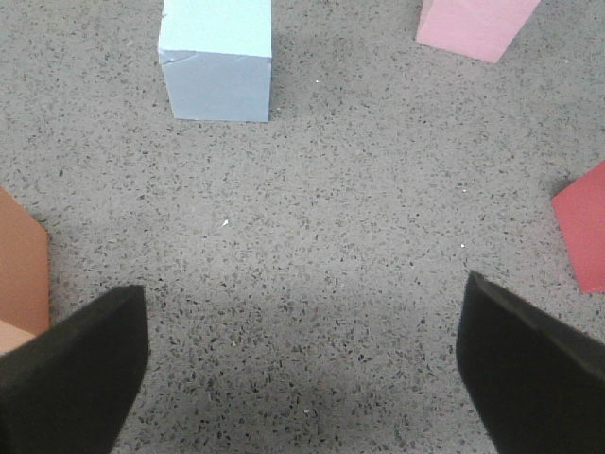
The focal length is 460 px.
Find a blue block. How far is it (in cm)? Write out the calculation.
Location: (215, 42)
Endpoints: (160, 60), (270, 60)
Apparent size = 270 - 160 = 110 px
True size: about 5.9 cm
Depth = focal length * true size / apparent size = 460 * 5.9 / 110 = 24.7 cm
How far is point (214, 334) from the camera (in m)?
0.24
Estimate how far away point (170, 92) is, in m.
0.27
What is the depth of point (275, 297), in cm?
25.3
